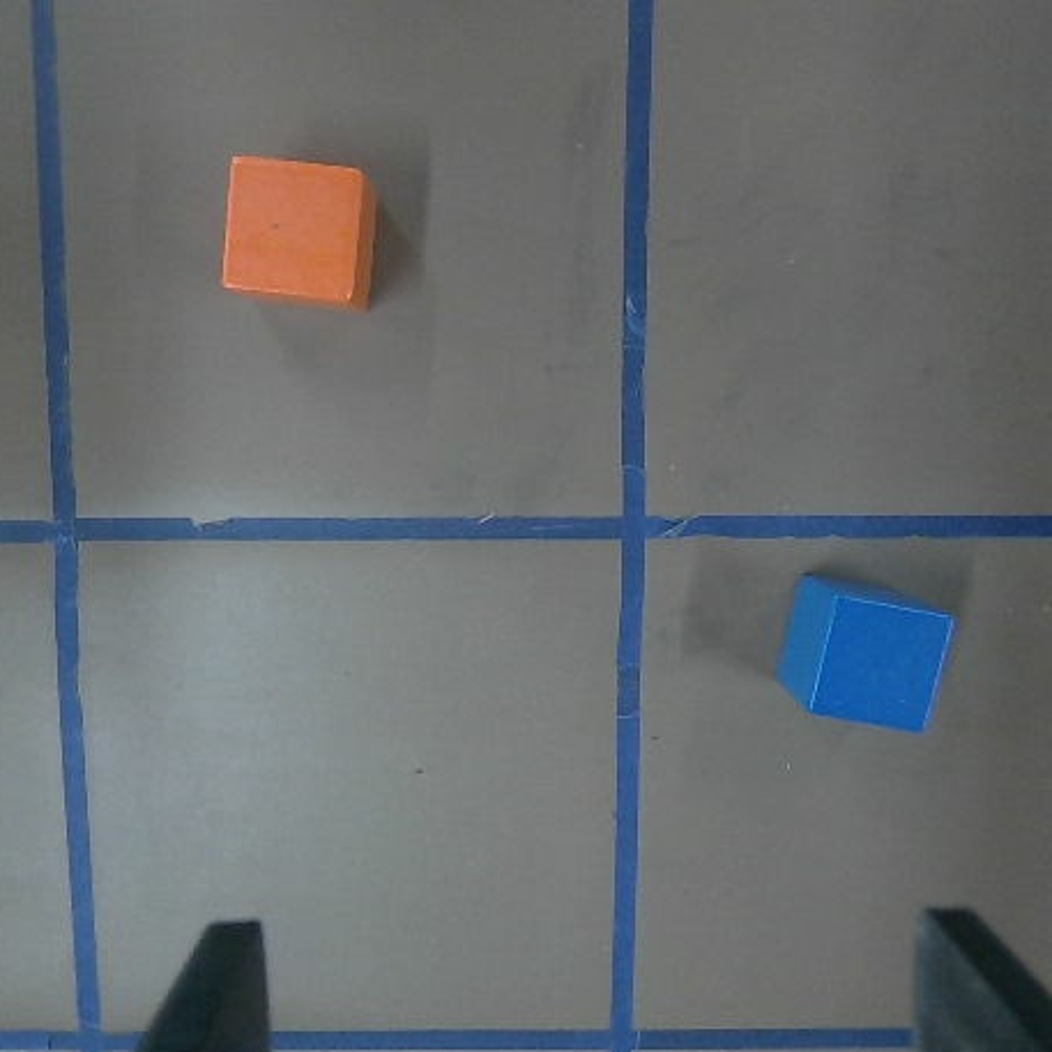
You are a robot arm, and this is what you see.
**Question:** To pick up the blue block, how wide is it across? Reply in plain English.
**Answer:** About 0.061 m.

